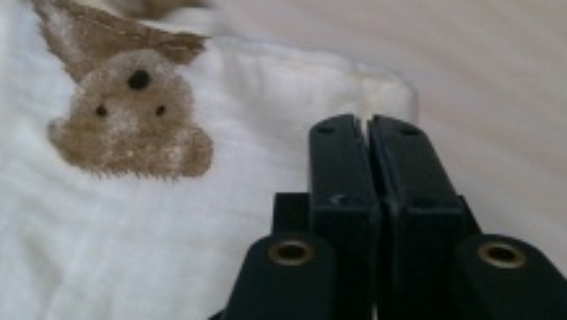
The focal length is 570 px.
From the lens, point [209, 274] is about 15.6 cm away.
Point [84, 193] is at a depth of 17.5 cm.
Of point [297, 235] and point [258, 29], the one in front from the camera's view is point [297, 235].
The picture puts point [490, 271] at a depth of 6.7 cm.
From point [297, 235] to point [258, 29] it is 13.8 cm.
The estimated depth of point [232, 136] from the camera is 16.9 cm.
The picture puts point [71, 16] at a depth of 19.4 cm.
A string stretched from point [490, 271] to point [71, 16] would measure 17.1 cm.
